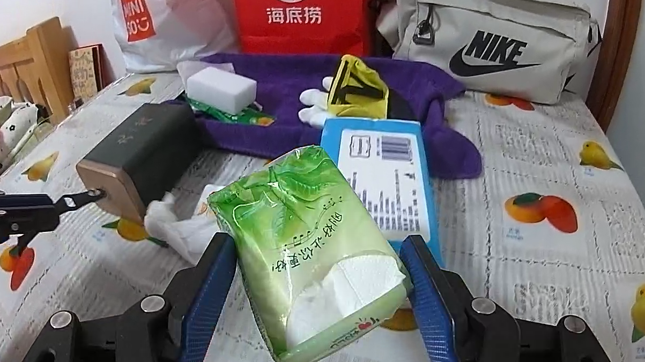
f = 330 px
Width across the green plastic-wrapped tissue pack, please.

Approx. 49 millimetres.

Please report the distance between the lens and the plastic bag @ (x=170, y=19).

Approx. 484 millimetres.

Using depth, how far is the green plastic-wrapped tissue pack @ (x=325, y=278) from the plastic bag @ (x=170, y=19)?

Approx. 534 millimetres.

